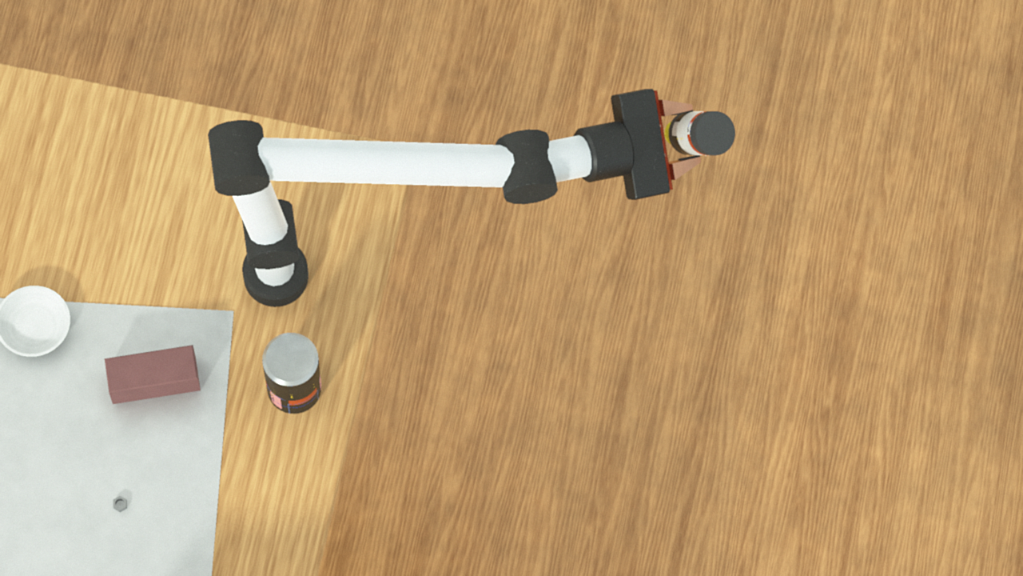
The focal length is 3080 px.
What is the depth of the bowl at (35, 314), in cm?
383.9
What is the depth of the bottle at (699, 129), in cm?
351.0
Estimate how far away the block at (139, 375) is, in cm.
368.9
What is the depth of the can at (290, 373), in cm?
357.5
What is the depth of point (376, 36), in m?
4.88
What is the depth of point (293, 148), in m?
3.40
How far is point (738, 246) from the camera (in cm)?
477.6
